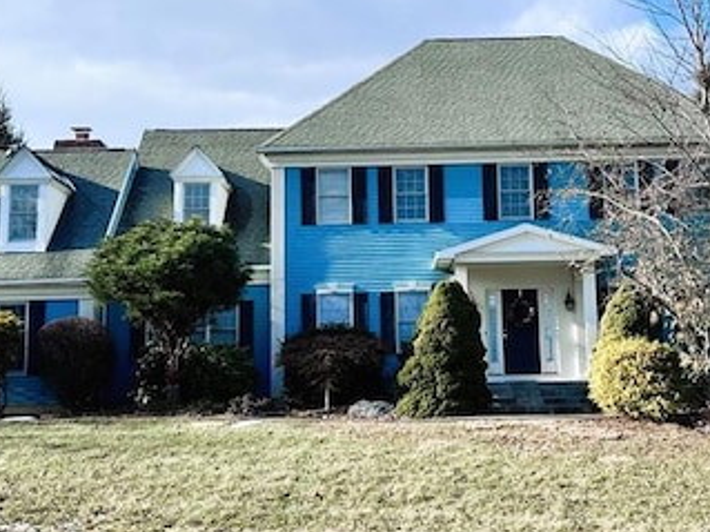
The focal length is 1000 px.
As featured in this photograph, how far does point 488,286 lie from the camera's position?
20.3 meters

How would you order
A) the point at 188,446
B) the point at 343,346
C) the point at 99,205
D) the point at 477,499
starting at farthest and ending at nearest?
the point at 99,205 → the point at 343,346 → the point at 188,446 → the point at 477,499

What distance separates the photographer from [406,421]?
15890 mm

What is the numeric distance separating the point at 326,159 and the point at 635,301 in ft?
23.7

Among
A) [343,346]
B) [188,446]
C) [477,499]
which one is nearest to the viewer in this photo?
[477,499]

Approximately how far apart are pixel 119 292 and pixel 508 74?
9.58 meters

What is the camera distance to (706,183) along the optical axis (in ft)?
52.4

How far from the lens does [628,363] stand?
15.0 metres

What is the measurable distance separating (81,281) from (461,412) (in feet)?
27.5

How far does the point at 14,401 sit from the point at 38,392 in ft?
1.71

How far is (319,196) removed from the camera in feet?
67.2

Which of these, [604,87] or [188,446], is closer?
[188,446]

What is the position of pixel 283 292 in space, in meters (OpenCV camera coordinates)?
(-1.39, 0.52, 20.19)

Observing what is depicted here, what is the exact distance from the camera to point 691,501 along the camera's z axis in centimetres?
1089

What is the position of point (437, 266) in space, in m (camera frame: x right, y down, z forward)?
(1.64, -0.01, 19.78)

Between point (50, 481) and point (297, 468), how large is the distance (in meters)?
2.85

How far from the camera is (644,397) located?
14.9 meters

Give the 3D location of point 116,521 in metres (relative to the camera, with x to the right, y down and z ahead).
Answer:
(-2.40, 2.59, 10.61)

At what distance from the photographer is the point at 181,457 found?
13218mm

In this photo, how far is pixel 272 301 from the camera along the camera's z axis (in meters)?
20.2

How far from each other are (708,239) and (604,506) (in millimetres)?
7214
